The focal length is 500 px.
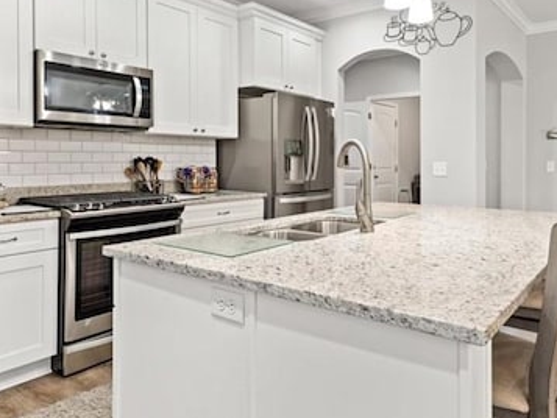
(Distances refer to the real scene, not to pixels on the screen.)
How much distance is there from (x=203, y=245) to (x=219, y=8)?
2931 millimetres

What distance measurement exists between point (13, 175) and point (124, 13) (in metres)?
1.27

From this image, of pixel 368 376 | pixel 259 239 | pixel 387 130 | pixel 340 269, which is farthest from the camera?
pixel 387 130

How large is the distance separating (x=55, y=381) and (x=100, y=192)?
129 centimetres

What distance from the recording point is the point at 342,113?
499 centimetres

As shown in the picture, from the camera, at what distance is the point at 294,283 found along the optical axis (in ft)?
4.05

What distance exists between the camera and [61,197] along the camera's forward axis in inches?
127

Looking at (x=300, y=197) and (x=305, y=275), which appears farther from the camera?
(x=300, y=197)

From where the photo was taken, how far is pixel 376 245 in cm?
176

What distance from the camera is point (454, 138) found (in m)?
4.05

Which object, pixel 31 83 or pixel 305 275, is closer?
pixel 305 275

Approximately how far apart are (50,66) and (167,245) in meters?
1.85

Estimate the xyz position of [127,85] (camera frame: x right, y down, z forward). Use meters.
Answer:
(-1.02, -0.84, 3.35)

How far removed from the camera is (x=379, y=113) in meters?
6.63

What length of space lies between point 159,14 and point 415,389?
3.27 m

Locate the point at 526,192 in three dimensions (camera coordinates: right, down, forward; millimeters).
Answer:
(2881, -198, 5676)

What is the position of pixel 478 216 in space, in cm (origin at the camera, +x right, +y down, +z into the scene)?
(108, 3, 267)

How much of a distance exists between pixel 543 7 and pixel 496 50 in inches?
32.9

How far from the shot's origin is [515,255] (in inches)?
62.5

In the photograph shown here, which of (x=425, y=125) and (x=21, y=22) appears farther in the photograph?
(x=425, y=125)

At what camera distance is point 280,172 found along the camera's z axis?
13.7ft

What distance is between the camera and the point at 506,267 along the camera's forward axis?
1415 millimetres

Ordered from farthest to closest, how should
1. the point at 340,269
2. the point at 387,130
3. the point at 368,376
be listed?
the point at 387,130, the point at 340,269, the point at 368,376
